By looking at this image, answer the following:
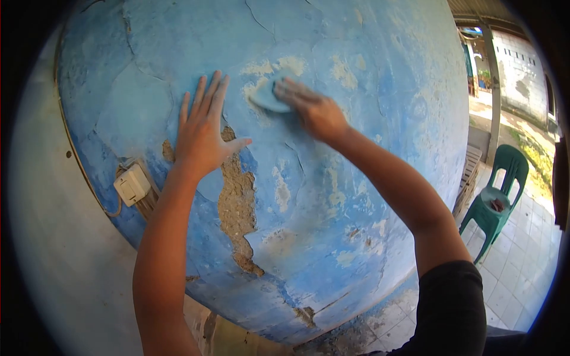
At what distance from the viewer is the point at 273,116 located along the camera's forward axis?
0.339 metres

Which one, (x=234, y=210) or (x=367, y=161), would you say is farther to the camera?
(x=234, y=210)

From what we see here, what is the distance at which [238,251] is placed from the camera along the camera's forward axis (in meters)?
0.437

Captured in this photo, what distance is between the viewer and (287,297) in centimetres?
60.7

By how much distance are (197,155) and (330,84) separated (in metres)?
0.303

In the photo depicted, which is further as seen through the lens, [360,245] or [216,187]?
[360,245]

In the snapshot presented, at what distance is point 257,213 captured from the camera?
412 millimetres

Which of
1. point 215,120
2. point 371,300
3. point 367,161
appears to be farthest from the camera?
point 371,300

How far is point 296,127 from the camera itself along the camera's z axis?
0.365 m

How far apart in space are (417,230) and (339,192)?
252 millimetres

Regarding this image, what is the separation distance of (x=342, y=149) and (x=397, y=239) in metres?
0.664

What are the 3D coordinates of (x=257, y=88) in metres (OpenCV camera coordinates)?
(-0.058, -0.178, 0.307)

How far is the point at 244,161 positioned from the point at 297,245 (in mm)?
288

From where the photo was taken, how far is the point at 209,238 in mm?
395

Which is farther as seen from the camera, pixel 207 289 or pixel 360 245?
pixel 360 245

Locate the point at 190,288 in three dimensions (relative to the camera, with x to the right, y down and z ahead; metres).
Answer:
(-0.306, 0.326, 0.435)

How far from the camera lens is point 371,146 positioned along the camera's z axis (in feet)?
0.954

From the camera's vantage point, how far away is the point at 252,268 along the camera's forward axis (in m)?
0.477

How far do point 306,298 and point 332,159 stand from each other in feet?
1.972

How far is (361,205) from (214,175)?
1.397 ft

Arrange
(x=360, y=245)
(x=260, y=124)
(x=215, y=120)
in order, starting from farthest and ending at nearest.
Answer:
(x=360, y=245) → (x=260, y=124) → (x=215, y=120)

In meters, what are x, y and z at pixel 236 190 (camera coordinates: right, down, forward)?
(-0.111, 0.014, 0.382)

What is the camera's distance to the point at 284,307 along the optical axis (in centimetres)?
64.0
